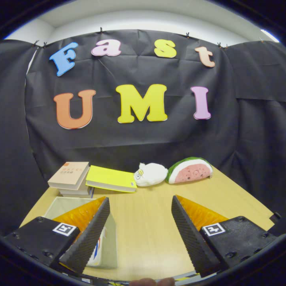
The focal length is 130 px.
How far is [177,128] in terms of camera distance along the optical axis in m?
0.908

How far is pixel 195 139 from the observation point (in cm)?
94.9

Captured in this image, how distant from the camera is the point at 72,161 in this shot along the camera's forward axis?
2.798 feet

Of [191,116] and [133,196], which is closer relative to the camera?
[133,196]

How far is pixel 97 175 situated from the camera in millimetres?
594

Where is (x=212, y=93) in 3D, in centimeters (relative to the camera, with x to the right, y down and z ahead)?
(58.4, -47.9, 88.0)

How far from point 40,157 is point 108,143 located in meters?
0.623

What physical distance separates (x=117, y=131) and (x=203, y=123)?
661 mm

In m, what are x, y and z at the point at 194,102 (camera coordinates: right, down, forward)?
(0.398, -0.365, 0.882)

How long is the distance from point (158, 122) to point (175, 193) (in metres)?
0.545

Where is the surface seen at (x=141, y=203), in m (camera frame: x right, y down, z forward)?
(-0.006, 0.315, 0.521)

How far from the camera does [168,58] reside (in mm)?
778

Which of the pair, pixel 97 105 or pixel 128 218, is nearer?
pixel 128 218

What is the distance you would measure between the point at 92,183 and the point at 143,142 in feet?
1.572

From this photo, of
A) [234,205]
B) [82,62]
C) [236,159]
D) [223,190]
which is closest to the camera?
[234,205]

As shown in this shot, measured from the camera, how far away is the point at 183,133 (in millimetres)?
922

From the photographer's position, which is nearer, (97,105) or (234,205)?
(234,205)

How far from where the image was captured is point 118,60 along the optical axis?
0.740 m

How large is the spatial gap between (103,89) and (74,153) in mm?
570

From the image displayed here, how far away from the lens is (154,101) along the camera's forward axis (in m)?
0.848

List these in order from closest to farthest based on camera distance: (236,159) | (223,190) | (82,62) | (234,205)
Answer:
1. (234,205)
2. (223,190)
3. (82,62)
4. (236,159)

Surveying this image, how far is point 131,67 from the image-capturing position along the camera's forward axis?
0.769 meters

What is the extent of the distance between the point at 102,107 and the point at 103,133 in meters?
0.205
